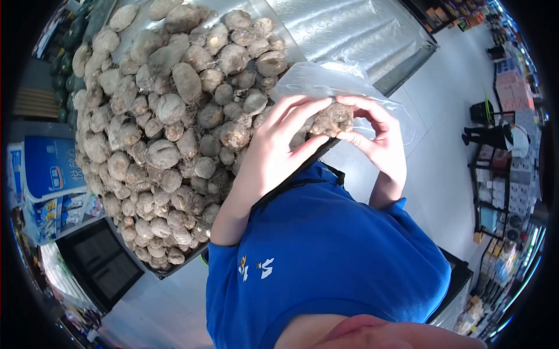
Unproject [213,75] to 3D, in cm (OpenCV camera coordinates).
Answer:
(-13.1, -17.6, 29.4)

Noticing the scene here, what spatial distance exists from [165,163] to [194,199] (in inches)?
3.97

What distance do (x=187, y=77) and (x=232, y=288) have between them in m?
0.347

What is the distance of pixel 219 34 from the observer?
0.845ft

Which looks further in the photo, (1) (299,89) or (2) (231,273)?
(2) (231,273)

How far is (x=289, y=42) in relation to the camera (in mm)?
307

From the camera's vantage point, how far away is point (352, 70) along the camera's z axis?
36.5 cm

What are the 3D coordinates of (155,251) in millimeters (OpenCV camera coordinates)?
(-390, 262, 407)

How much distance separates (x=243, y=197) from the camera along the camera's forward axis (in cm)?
21.7

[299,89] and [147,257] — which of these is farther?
[147,257]

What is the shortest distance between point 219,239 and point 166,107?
25.5 centimetres

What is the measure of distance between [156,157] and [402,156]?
0.400 metres

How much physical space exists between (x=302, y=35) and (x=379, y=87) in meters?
0.304

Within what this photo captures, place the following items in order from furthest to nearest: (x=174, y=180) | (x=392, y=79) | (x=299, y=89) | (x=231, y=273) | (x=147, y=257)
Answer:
(x=392, y=79) > (x=147, y=257) > (x=174, y=180) > (x=231, y=273) > (x=299, y=89)

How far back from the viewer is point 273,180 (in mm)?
208

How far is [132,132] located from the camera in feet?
0.871

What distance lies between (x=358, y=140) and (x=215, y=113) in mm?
276

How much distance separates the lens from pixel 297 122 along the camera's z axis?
0.584 feet

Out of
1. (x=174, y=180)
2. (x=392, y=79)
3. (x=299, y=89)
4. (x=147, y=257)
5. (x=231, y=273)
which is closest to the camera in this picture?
(x=299, y=89)

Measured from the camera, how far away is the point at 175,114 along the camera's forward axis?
27.7cm

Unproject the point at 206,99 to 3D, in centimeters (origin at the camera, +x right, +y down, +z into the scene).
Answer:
(-15.4, -14.0, 32.4)

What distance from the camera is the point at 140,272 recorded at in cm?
143.3
